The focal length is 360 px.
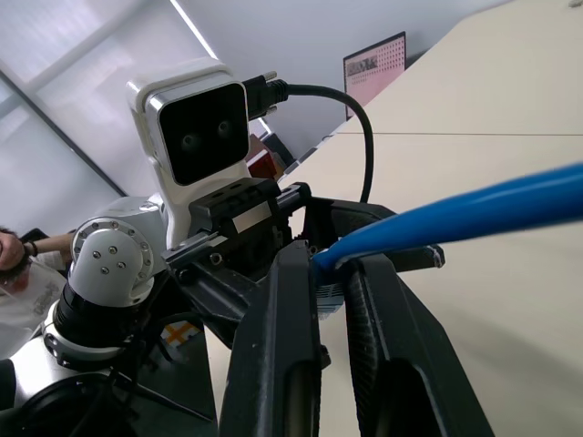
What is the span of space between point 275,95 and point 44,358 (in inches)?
10.10

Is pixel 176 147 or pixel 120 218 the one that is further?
pixel 120 218

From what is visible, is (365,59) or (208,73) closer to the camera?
(208,73)

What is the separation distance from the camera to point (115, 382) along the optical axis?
292 millimetres

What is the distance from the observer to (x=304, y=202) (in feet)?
0.617

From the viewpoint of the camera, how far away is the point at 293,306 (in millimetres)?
66

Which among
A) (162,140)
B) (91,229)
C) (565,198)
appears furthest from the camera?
(91,229)

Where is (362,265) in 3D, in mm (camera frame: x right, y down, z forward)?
(16, 10, 76)

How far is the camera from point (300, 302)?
2.64 inches

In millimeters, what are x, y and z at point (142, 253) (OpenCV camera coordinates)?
(-98, 22, 243)

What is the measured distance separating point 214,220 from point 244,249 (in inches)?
0.84

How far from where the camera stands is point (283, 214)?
0.591ft

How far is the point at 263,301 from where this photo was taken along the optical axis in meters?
0.069

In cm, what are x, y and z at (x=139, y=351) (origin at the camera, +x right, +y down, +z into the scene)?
(-12.1, 10.8, 29.4)

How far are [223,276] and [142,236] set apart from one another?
0.128 m

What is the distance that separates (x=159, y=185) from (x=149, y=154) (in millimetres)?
15

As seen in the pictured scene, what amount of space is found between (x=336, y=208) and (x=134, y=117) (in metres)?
0.101

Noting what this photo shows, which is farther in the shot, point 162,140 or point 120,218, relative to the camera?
point 120,218

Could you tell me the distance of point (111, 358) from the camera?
27.8 centimetres

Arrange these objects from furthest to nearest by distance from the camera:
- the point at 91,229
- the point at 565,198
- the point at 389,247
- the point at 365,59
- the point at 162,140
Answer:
the point at 365,59, the point at 91,229, the point at 162,140, the point at 389,247, the point at 565,198

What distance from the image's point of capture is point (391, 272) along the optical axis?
7.5 centimetres

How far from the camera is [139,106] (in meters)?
0.148
